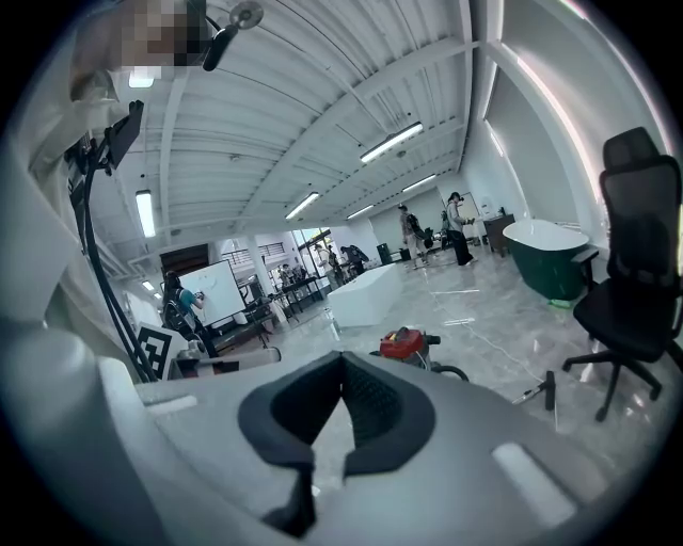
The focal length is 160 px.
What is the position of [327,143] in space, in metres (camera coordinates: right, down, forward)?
(-0.272, -2.153, 2.267)

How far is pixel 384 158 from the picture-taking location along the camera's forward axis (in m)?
3.10

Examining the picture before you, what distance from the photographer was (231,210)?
2984 millimetres

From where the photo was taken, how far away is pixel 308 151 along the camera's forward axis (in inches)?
92.08

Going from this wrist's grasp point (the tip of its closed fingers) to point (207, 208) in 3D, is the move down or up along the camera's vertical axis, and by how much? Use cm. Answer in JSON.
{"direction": "up", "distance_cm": 129.0}

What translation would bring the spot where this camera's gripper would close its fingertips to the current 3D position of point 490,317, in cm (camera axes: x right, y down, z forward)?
(143.9, 39.3, 110.3)

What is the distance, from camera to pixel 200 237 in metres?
2.98

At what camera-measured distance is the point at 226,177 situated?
2.03 metres

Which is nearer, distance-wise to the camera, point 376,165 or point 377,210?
point 376,165

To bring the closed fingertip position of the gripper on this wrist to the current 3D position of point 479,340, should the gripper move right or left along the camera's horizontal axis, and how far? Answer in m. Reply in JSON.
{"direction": "right", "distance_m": 1.134}

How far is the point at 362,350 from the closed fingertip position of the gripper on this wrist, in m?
1.77

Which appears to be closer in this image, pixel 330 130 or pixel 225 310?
pixel 330 130

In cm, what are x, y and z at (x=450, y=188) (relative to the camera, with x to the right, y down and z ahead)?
(357.7, -278.0, 440.5)

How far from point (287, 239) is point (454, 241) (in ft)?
16.08

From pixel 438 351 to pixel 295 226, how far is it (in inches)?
186.29

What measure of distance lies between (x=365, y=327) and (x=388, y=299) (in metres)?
0.66

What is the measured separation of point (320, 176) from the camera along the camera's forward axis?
3.23 meters

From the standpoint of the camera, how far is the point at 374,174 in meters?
3.97

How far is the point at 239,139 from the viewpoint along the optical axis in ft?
4.90

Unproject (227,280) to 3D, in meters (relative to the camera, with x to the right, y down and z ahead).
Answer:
(-1.899, 0.155, 2.310)

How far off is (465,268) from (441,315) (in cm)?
186.2

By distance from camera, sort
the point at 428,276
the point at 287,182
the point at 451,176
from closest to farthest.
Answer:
the point at 287,182 → the point at 428,276 → the point at 451,176

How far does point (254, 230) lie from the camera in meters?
4.12

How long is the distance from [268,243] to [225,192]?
9.425 feet

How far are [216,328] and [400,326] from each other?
174.87 inches

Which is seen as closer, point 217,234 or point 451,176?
point 217,234

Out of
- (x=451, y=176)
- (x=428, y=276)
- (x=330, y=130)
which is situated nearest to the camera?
(x=330, y=130)
